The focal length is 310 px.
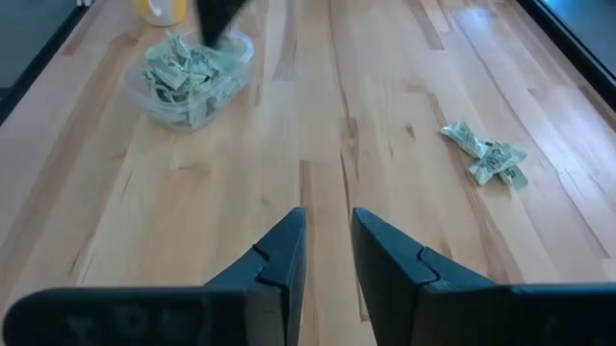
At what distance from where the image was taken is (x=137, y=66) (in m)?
0.329

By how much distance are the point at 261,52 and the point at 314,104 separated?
124 millimetres

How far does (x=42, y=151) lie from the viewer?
314 mm

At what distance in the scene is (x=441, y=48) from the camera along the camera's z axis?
0.460 meters

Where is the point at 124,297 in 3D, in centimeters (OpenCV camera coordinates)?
(-2.0, 1.4, 3.5)

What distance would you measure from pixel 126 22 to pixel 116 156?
0.856 ft

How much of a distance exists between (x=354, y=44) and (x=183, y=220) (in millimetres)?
339

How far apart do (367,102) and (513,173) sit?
0.174 m

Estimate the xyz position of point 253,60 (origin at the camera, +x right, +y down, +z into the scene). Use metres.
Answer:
(-0.070, -0.150, 0.421)

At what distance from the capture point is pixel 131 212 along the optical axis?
0.280m

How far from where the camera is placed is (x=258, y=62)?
0.417m

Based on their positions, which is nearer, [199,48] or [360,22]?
[199,48]

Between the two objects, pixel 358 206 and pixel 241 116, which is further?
pixel 241 116

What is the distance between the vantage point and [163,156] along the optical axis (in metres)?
0.319

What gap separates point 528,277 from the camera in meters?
0.262

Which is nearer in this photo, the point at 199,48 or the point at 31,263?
the point at 31,263

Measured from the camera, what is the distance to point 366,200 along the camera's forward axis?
30.0 cm
